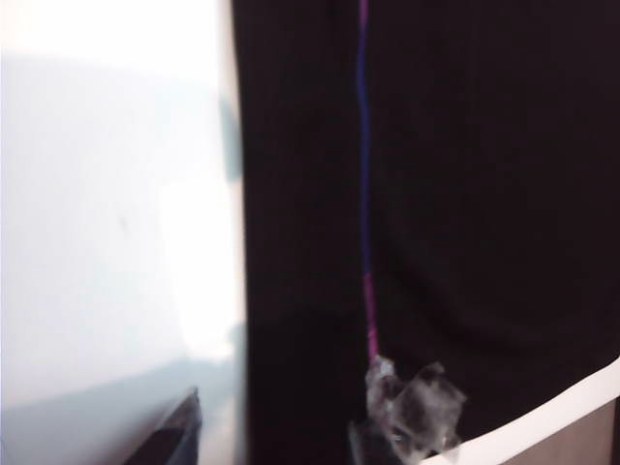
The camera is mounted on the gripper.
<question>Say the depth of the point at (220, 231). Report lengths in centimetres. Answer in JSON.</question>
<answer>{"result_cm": 12}</answer>
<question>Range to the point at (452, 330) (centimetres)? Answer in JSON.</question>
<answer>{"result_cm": 18}</answer>
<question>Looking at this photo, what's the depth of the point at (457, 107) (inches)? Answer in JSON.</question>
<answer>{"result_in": 7}</answer>
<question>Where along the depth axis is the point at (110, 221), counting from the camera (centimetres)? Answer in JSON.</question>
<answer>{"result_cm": 10}</answer>
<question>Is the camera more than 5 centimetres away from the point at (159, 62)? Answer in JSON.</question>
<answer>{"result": true}</answer>
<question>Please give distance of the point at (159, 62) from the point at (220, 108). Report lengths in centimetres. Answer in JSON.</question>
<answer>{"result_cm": 2}</answer>
